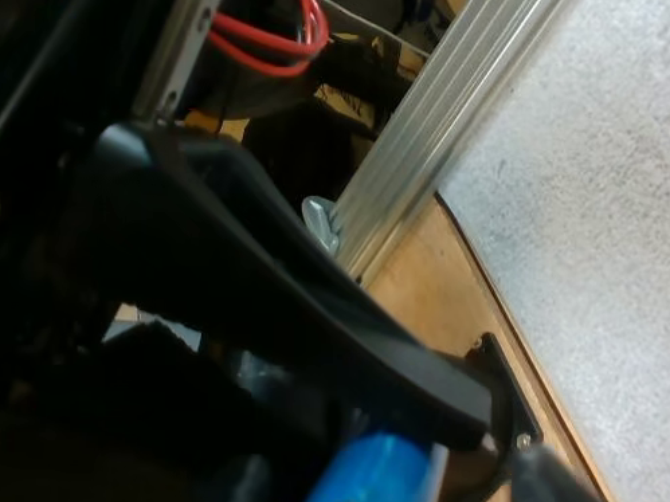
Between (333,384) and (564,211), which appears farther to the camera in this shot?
(564,211)

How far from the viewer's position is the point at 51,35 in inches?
4.83

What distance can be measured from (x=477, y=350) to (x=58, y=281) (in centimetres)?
34.9

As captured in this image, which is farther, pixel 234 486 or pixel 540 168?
pixel 540 168

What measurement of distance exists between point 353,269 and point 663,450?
0.296 metres

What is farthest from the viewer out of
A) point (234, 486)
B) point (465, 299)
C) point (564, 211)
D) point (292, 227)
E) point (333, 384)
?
point (465, 299)

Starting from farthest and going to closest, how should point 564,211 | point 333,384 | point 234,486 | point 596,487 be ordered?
point 564,211 → point 596,487 → point 333,384 → point 234,486

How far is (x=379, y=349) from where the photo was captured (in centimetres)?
13.3

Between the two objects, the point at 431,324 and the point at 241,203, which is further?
the point at 431,324

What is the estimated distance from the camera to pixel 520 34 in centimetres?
50.4

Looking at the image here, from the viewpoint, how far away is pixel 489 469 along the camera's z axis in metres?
0.409

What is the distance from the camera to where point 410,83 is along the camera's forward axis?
5.779 ft

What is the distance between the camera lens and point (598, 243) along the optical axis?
405 mm

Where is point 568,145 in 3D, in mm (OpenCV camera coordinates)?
(127, -57, 447)

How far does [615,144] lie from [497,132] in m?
0.105

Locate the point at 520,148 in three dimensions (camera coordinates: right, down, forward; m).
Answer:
(0.110, -0.061, 0.484)

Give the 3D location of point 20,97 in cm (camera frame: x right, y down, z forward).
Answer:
(-4.6, -2.2, 12.2)

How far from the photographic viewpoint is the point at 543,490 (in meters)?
0.096

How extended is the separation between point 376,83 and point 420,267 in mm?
1239

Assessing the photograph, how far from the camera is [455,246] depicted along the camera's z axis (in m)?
0.512

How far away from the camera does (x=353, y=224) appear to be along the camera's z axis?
0.606 metres

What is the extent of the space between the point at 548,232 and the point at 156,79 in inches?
13.26

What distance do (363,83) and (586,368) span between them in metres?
1.394
